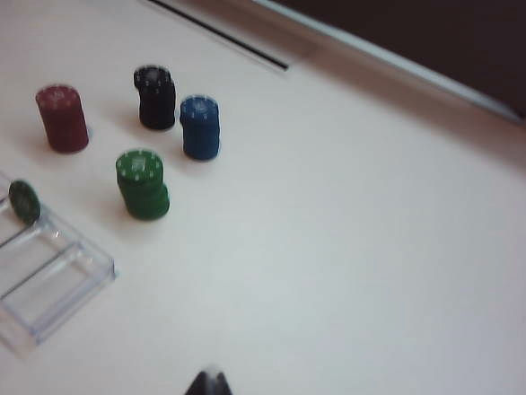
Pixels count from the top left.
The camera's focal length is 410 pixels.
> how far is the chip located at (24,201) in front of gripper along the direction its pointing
About 0.233 metres along the axis.
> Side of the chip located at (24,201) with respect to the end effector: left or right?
Left.
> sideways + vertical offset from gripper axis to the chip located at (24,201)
The gripper should go 0.185 metres to the left and 0.089 metres down.
